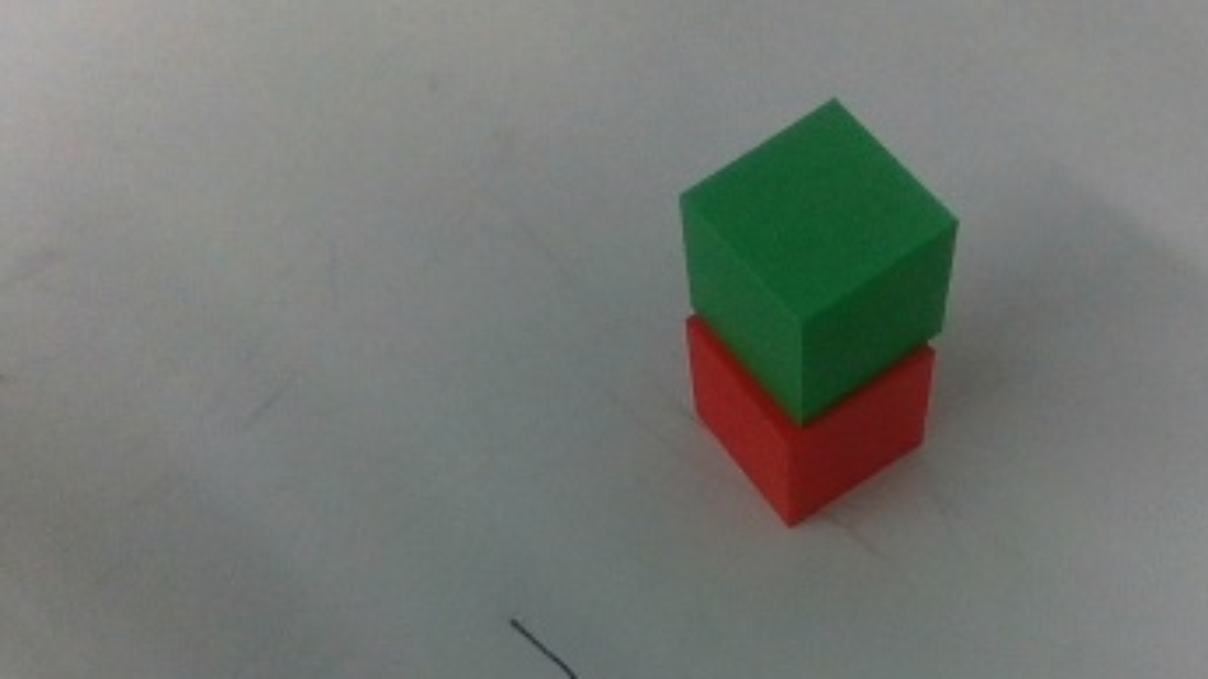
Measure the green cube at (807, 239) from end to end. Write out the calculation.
Physical size: about 6.5 cm
Edge pixels: (747, 156), (894, 361)
Size in the image = sqrt((894 - 747)^2 + (361 - 156)^2) = 252 px
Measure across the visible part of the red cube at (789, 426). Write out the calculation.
Physical size: about 6.4 cm
Edge pixels: (703, 414), (918, 444)
Size in the image = sqrt((918 - 703)^2 + (444 - 414)^2) = 217 px
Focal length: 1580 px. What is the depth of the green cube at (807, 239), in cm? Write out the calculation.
Depth = focal length * physical size / size in the image = 1580 * 6.5 / 252 = 40.8 cm
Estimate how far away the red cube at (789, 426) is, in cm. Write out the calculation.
Depth = focal length * physical size / size in the image = 1580 * 6.4 / 217 = 46.6 cm
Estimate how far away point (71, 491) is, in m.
0.479
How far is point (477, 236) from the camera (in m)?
0.517
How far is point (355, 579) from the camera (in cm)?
46.2
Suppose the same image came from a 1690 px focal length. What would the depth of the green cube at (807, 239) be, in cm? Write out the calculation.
Depth = focal length * physical size / size in the image = 1690 * 6.5 / 252 = 43.6 cm
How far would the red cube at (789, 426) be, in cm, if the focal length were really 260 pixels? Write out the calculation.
Depth = focal length * physical size / size in the image = 260 * 6.4 / 217 = 7.7 cm
